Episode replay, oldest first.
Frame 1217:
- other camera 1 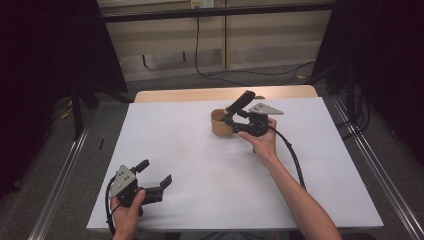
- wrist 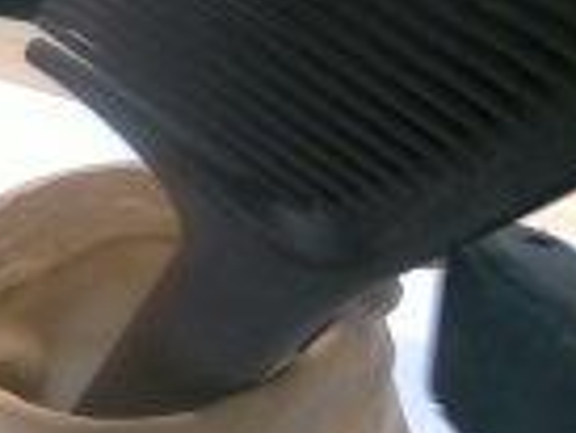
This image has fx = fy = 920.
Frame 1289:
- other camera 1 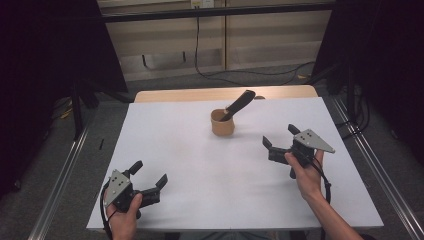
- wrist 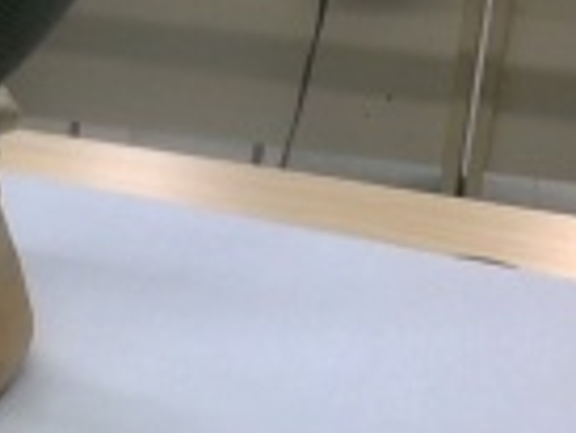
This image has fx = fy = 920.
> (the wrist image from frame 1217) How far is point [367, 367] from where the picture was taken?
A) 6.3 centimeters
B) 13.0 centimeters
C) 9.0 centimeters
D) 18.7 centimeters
B) 13.0 centimeters
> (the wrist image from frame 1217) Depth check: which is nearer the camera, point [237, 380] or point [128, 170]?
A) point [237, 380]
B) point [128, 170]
A) point [237, 380]
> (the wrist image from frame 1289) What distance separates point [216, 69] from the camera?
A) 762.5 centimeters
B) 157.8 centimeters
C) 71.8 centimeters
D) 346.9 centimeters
B) 157.8 centimeters
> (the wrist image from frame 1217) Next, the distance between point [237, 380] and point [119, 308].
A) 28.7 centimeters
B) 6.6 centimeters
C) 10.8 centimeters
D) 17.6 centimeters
B) 6.6 centimeters
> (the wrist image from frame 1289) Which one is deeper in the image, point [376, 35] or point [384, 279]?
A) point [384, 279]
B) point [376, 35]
B) point [376, 35]
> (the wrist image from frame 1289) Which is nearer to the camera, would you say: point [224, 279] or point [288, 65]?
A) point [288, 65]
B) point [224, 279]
B) point [224, 279]
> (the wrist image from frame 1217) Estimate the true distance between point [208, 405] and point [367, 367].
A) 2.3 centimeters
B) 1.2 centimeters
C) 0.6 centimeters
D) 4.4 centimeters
A) 2.3 centimeters
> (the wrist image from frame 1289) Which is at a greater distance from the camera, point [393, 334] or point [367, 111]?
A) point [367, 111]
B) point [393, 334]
A) point [367, 111]
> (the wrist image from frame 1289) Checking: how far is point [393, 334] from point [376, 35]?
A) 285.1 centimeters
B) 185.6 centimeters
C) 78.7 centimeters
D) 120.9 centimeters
D) 120.9 centimeters
